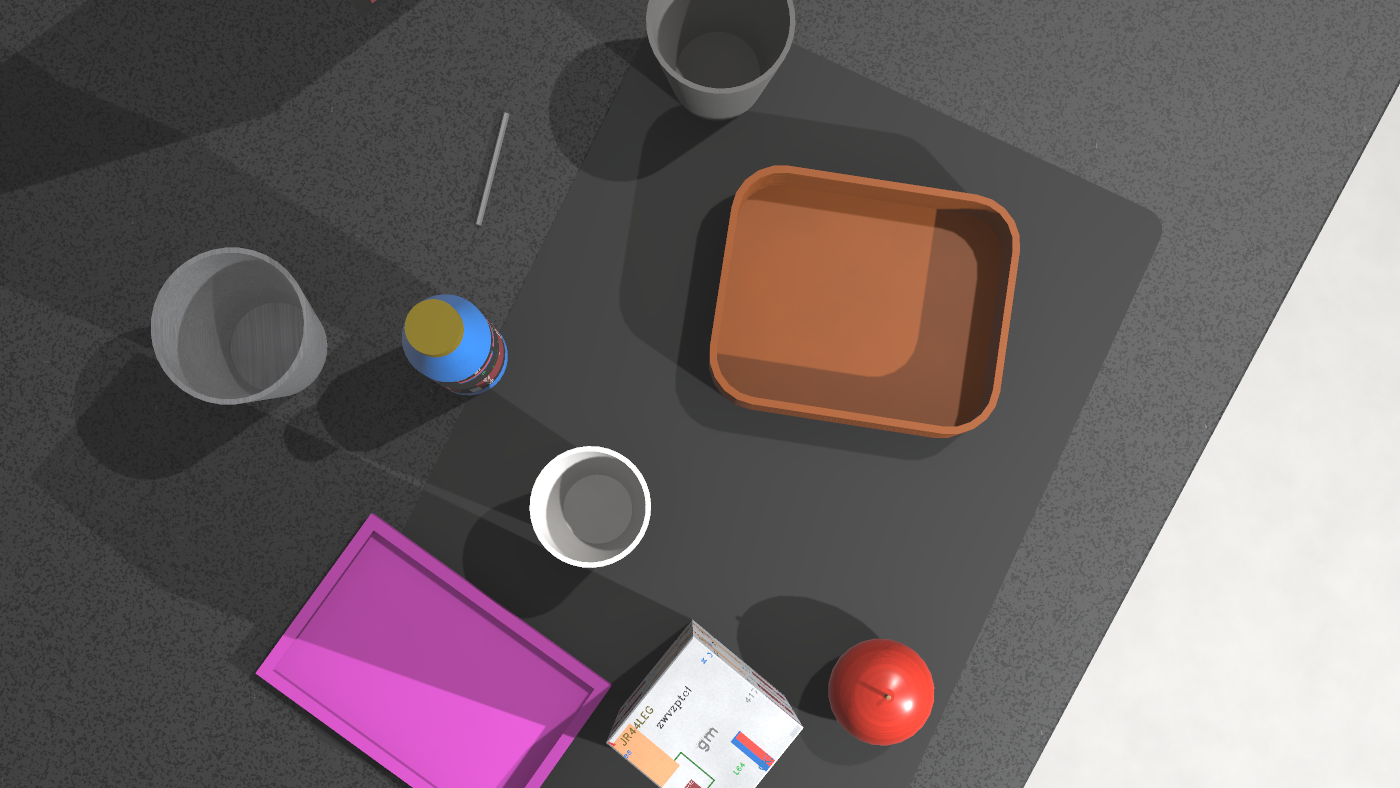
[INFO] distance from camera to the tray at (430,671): 1046 millimeters
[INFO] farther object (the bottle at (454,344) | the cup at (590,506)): the cup
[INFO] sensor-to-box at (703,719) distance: 869 millimeters
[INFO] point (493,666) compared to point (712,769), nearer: point (712,769)
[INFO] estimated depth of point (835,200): 1072 millimeters
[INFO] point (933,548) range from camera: 1057 millimeters
